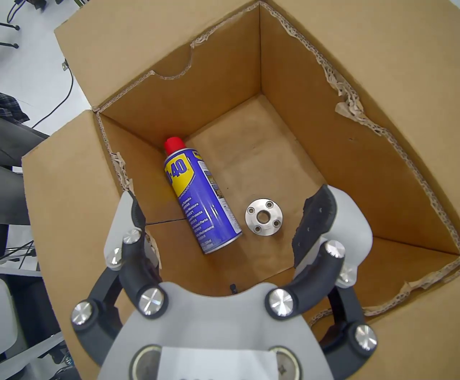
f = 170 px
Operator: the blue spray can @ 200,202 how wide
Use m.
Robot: I'd say 0.062 meters.
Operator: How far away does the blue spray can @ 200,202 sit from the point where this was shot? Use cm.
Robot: That's 24.5 centimeters.
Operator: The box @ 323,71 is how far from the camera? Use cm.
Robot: Maybe 15.1 centimeters.
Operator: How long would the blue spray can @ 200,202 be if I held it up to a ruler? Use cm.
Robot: About 19.5 centimeters, I think.
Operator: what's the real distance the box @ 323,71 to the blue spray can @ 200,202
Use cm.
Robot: I get 20.6 centimeters.
